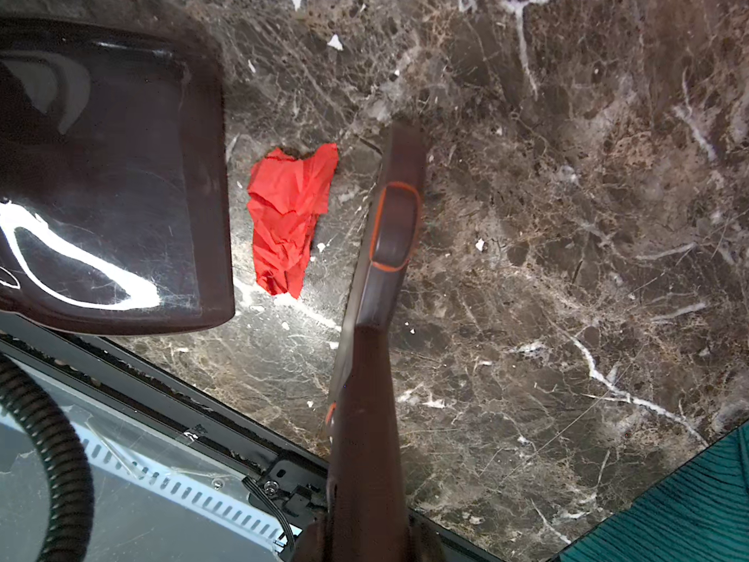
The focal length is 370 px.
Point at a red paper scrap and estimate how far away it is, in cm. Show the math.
Pixel: (287, 188)
Opposite edges: (248, 207), (316, 222)
Apparent size = sqrt((316 - 248)**2 + (222 - 207)**2) = 70 px
Actual size ~ 4.4 cm
Distance = focal length * actual size / apparent size = 370 * 4.4 / 70 = 23.3 cm
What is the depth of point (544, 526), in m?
0.400
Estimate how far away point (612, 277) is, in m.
0.278
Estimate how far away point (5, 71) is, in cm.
18.7
